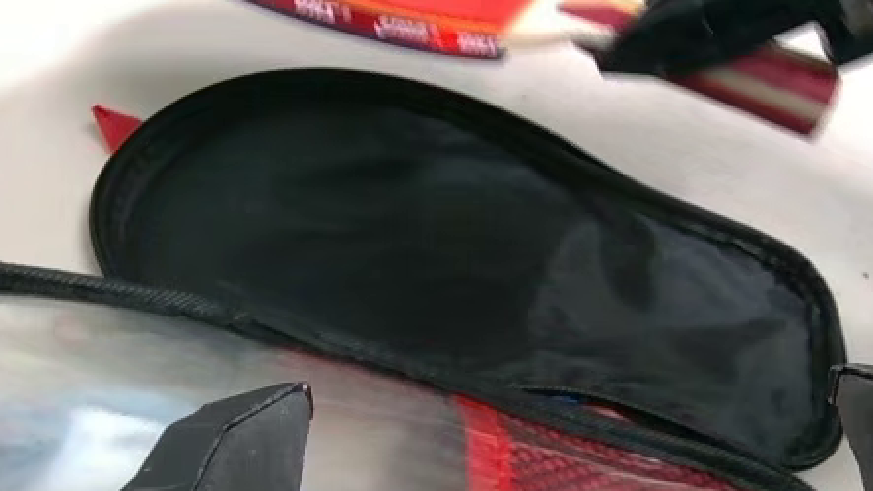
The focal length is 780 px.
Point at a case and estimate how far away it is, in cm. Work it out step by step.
Pixel: (458, 259)
Edges: (127, 141), (842, 343)
Span in pixels = √((842 − 127)² + (343 − 141)²) = 743 px
True span ≈ 25.7 cm
Distance from the camera = focal length × true span ÷ span in pixels = 780 × 25.7 ÷ 743 = 27.0 cm
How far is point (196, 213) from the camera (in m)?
0.264
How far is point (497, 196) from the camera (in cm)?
30.2
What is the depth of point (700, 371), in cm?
25.1
